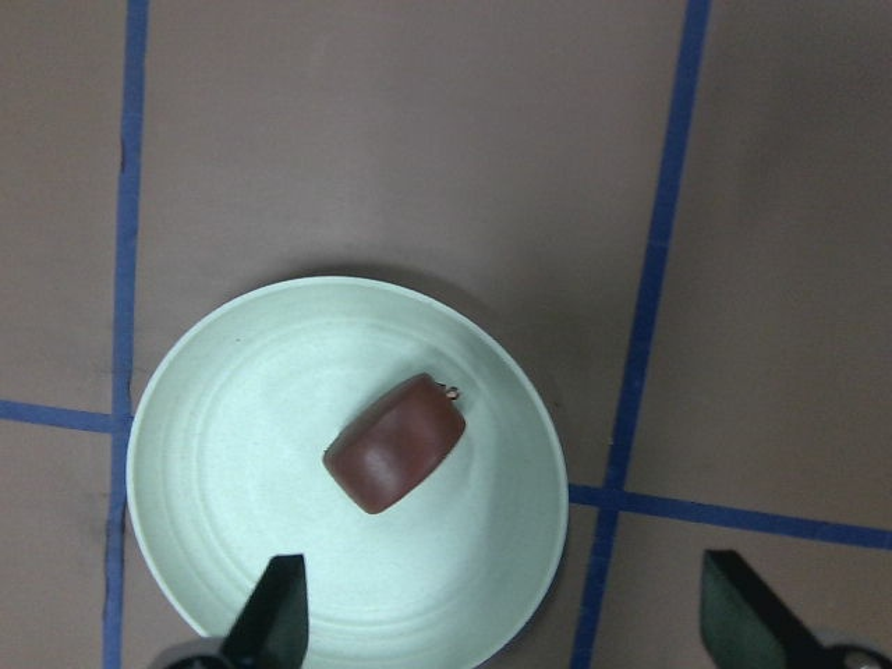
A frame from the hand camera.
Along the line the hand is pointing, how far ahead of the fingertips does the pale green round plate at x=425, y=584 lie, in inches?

Roughly 5.6 inches

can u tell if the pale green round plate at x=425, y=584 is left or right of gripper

Left

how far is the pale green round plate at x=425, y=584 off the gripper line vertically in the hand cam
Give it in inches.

3.0 inches down

